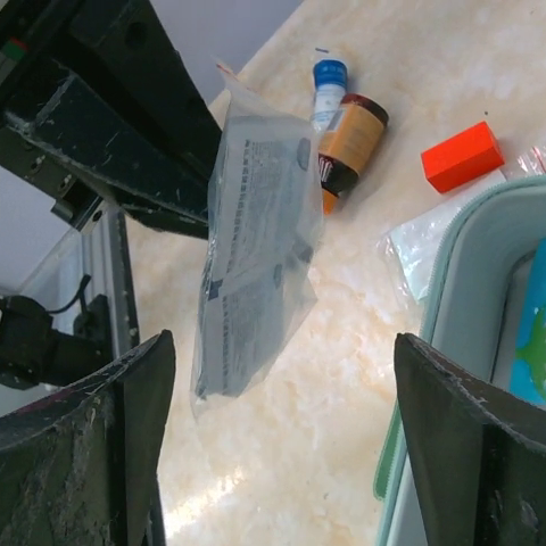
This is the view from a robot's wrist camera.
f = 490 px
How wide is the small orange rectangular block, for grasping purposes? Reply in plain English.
Around 1.3 inches across.
